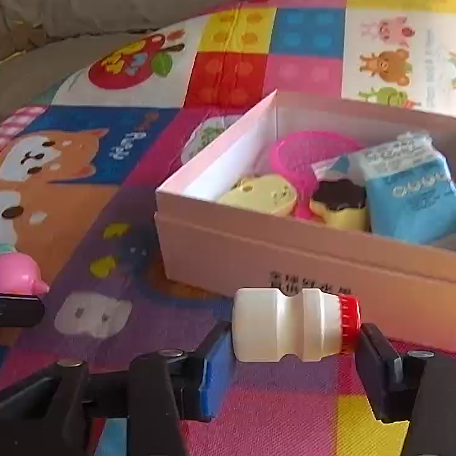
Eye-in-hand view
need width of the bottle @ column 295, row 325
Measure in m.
0.016 meters.
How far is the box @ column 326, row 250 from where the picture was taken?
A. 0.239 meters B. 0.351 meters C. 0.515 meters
A
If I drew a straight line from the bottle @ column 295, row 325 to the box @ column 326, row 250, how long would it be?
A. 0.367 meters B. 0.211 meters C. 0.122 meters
C
